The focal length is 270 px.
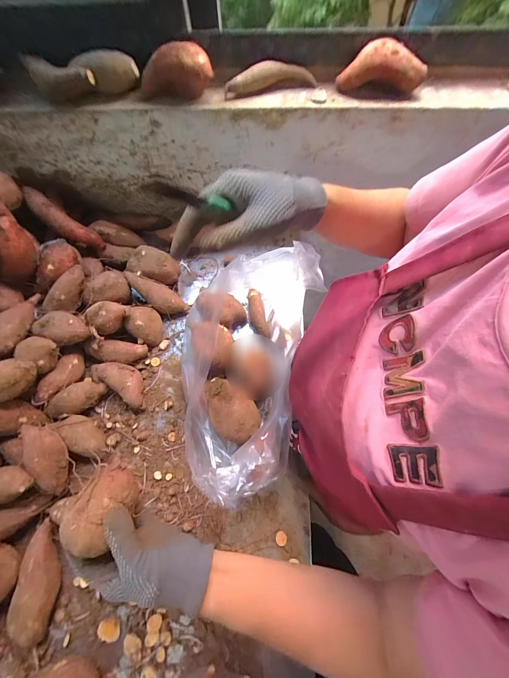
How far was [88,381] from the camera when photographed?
501 millimetres

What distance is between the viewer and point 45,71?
41.6 centimetres

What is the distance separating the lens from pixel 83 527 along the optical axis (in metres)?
0.244

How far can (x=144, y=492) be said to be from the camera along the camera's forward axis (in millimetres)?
437

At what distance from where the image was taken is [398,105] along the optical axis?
0.430 m

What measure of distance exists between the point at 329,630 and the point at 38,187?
820 millimetres

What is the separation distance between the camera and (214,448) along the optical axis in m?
0.412

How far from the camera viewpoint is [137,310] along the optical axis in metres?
0.504

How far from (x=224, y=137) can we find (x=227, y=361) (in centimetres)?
38.4

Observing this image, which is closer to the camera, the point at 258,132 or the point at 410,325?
the point at 410,325

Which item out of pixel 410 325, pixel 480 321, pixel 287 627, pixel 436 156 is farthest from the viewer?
pixel 436 156

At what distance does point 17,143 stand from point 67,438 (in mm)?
517

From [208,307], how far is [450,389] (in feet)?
1.253

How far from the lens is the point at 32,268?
0.485 m

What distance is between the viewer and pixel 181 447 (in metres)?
0.464

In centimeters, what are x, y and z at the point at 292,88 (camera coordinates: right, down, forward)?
(6.3, -41.0, 44.4)

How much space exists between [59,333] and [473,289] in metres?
0.546

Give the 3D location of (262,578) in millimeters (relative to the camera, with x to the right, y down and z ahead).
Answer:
(8, 237, 269)

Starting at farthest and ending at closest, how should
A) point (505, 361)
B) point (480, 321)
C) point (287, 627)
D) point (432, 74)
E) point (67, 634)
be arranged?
point (432, 74) → point (67, 634) → point (287, 627) → point (480, 321) → point (505, 361)

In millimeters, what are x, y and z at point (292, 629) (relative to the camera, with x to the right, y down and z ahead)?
(34, 260, 244)

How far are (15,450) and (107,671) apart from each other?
32.6 centimetres

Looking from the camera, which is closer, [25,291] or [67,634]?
[67,634]

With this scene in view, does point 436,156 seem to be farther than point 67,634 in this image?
Yes
